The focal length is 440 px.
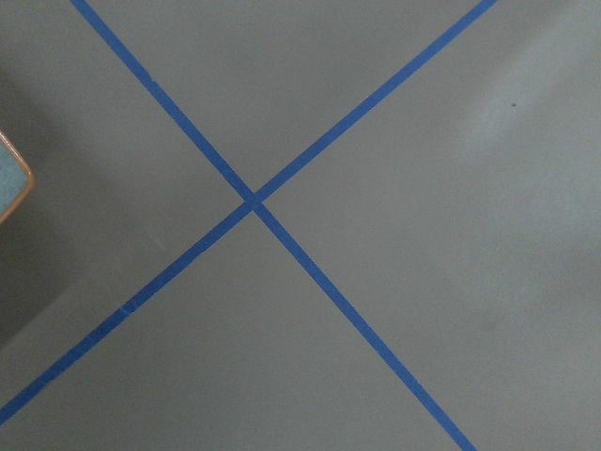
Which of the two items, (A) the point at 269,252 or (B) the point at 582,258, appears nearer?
(A) the point at 269,252

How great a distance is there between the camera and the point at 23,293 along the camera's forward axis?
344mm

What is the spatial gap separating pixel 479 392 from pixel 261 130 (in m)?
0.303

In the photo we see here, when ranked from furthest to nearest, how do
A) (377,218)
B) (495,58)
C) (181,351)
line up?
(495,58) > (377,218) > (181,351)

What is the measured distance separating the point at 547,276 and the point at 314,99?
27.2 centimetres

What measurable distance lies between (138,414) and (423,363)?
24.4 centimetres

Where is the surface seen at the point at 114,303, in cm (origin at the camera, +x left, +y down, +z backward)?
(15.1, 6.2, -35.3)

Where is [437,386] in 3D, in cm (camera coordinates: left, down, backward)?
(-12.1, 14.1, -38.5)

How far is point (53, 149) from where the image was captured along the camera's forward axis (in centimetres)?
35.4

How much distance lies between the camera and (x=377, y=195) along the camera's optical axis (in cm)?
39.0

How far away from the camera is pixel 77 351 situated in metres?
0.347

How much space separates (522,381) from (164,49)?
433mm

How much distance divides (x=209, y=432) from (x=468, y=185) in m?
0.311

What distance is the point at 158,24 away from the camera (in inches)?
14.68

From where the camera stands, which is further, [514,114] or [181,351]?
[514,114]

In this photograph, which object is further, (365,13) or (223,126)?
(365,13)

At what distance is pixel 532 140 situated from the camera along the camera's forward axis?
41.3 cm

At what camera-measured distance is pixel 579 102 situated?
0.423 metres

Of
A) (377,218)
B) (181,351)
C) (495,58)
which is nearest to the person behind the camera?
(181,351)

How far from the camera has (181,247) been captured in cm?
36.3

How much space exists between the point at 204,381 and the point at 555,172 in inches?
14.68

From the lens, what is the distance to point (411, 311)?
1.269 feet

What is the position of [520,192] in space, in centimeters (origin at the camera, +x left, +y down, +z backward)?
(-20.6, -3.3, -40.8)
